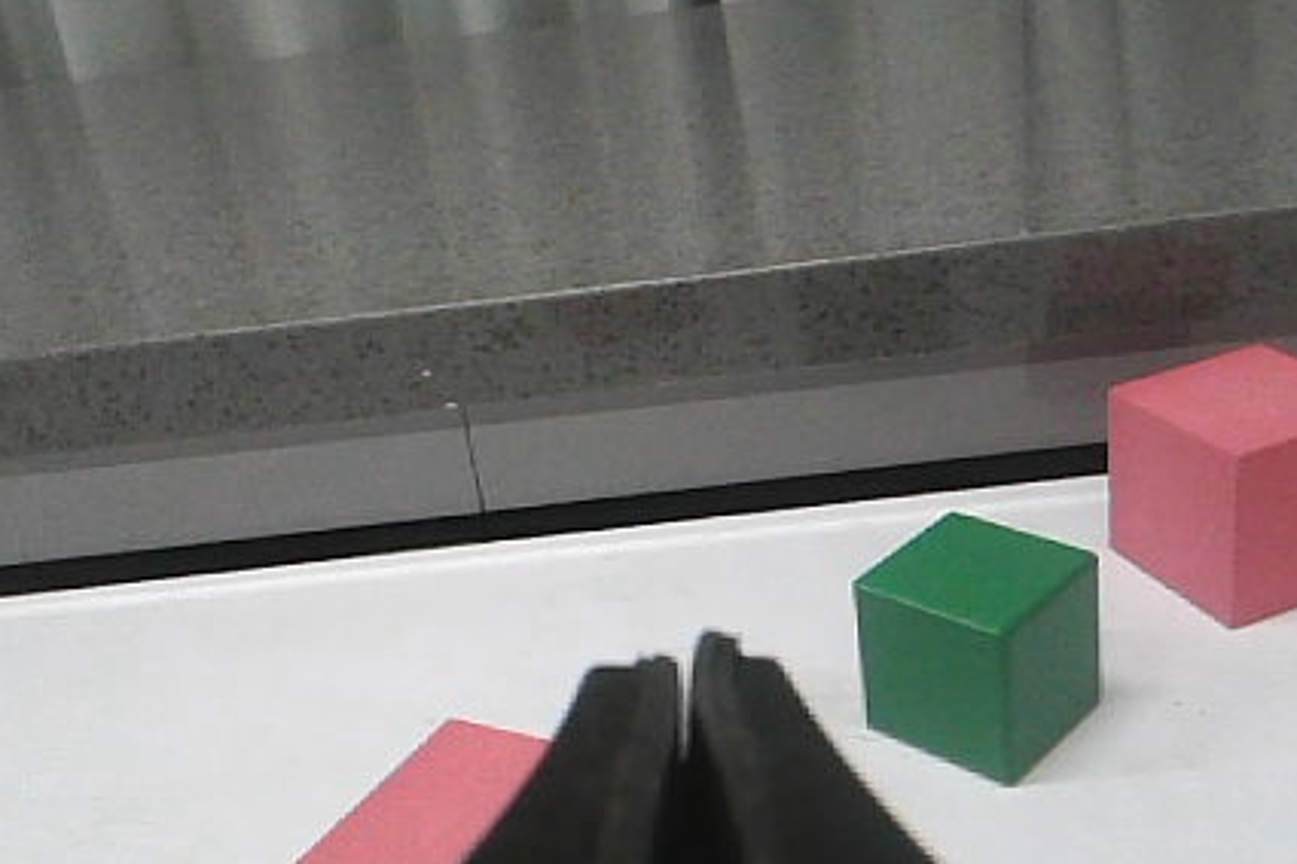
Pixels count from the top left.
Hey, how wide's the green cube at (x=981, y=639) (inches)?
2.6 in
